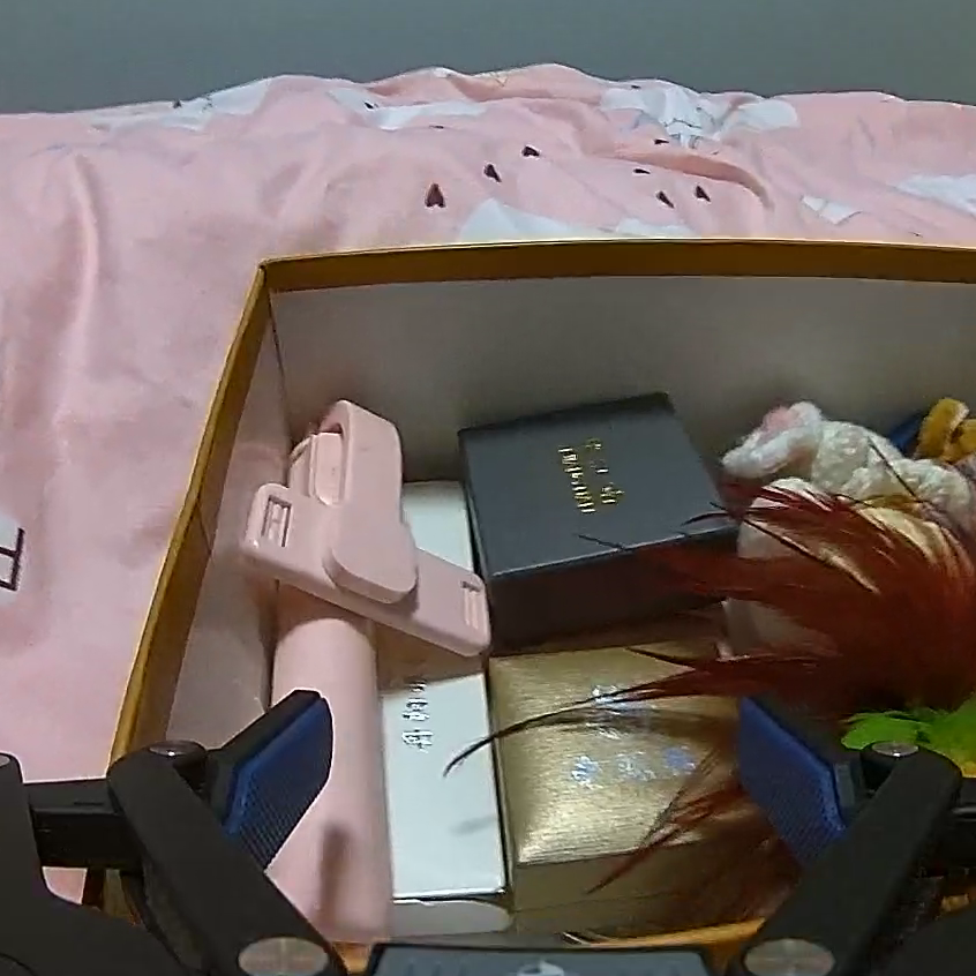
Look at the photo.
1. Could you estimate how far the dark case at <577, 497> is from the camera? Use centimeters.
I'd estimate 25.7cm.
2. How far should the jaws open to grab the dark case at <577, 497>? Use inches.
Maybe 2.9in.
